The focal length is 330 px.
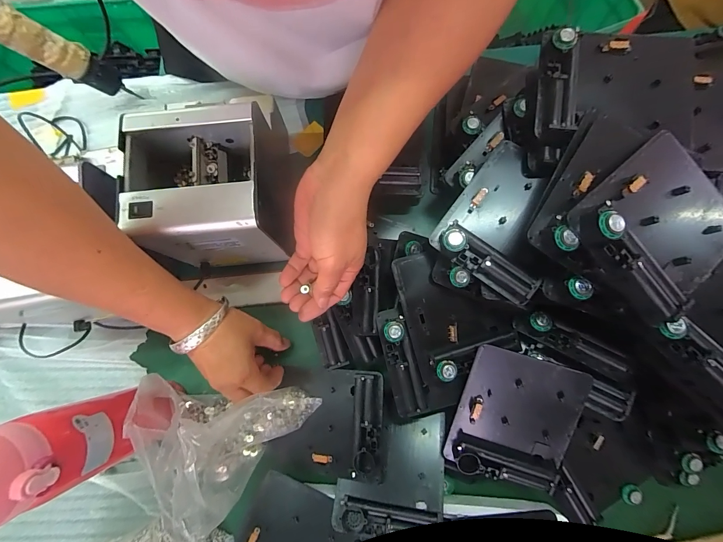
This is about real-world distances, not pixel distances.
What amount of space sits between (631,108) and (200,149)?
0.405 metres

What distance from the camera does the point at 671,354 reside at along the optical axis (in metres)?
0.257

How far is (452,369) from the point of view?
322 millimetres

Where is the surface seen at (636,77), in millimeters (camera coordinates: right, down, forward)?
(258, -181, 308)

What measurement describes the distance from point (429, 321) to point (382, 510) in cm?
19.5

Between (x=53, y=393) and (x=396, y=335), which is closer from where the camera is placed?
(x=396, y=335)

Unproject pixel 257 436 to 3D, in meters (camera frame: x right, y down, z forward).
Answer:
(-0.120, 0.190, 0.379)

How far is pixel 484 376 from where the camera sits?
1.081 ft

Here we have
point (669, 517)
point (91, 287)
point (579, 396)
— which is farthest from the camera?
point (669, 517)

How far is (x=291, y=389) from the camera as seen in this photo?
1.260 feet

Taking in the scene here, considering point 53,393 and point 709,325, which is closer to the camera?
point 709,325

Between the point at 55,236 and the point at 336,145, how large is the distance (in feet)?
0.642

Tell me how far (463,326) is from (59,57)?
534 millimetres

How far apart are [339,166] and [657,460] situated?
452 millimetres

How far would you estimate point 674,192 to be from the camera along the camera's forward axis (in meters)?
0.270

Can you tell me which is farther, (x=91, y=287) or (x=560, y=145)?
(x=560, y=145)

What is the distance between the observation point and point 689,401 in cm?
32.6

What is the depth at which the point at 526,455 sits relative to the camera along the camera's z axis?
33.0cm

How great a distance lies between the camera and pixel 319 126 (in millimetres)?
458

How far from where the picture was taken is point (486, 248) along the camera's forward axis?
0.311 metres

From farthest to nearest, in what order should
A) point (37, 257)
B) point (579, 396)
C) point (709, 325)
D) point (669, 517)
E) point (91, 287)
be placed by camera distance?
point (669, 517) > point (579, 396) > point (709, 325) > point (91, 287) > point (37, 257)

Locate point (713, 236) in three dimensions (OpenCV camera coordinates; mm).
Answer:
(285, -28, 266)

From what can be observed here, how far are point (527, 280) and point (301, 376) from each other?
0.273 meters
